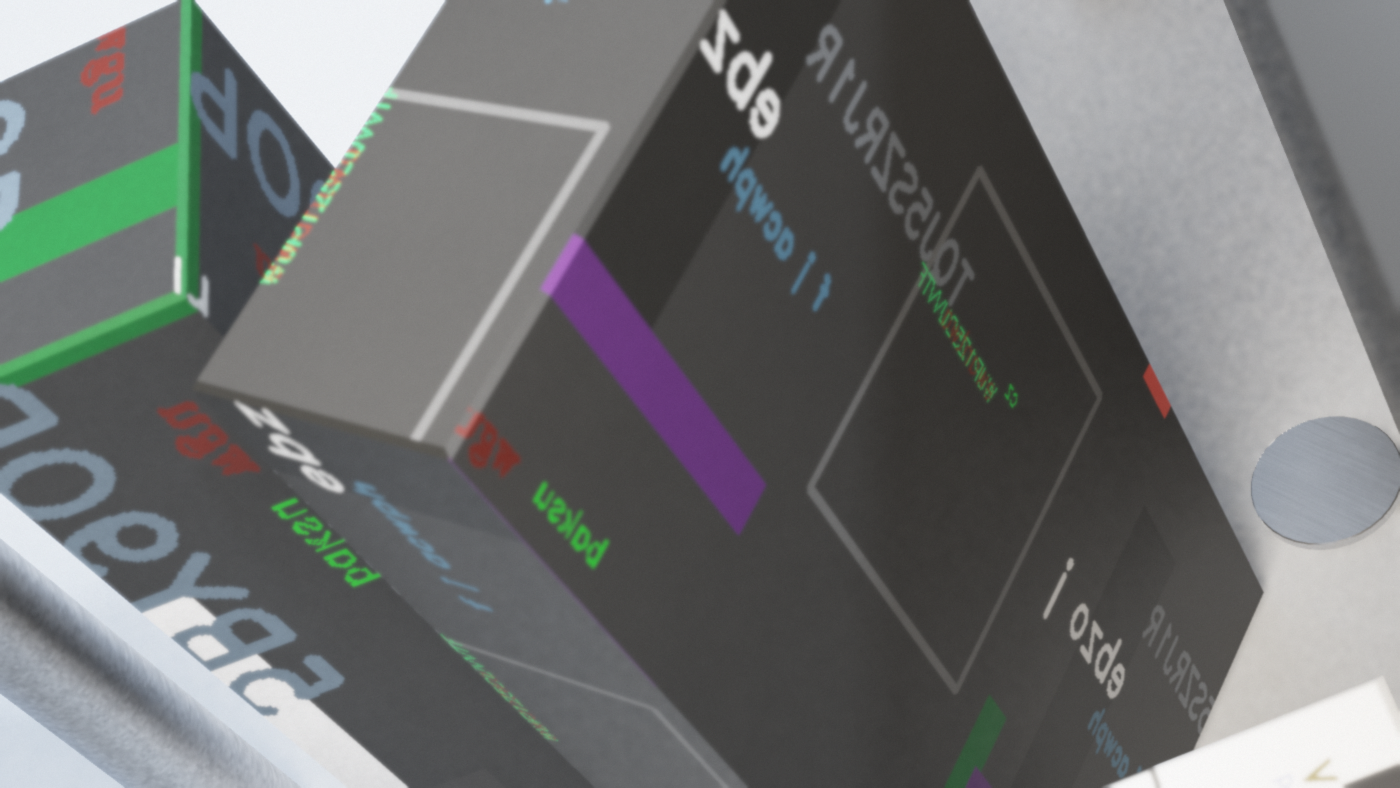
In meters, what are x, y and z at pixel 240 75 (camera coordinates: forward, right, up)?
(0.293, -0.054, 0.038)

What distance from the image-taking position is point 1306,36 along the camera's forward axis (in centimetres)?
16.0

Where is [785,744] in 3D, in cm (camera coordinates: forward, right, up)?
(28.9, 1.0, -4.1)

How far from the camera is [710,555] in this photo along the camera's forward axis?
269 mm

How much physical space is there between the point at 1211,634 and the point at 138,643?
222 mm

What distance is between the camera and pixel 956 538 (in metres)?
0.31

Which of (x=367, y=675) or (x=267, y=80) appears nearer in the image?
(x=367, y=675)

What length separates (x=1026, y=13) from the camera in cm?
48.8

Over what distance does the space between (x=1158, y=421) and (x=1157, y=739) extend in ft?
0.17

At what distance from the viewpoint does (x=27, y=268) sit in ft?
0.89

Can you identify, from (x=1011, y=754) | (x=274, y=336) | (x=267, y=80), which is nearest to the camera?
(x=274, y=336)

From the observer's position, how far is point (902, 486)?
0.980 ft

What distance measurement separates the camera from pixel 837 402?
0.931 ft

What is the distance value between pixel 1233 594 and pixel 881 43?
141 millimetres

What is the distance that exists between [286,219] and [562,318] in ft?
0.20

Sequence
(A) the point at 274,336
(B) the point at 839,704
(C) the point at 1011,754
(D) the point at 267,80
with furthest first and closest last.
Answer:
(D) the point at 267,80
(C) the point at 1011,754
(B) the point at 839,704
(A) the point at 274,336

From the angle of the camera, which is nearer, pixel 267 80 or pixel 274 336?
pixel 274 336

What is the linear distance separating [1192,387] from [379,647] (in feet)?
0.56

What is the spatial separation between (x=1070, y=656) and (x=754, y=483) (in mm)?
87

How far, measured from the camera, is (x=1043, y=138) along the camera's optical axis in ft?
1.53

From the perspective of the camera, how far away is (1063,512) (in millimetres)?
333

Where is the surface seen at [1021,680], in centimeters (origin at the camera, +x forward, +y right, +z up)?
(33.2, 4.3, -3.8)

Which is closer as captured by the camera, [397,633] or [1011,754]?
[397,633]
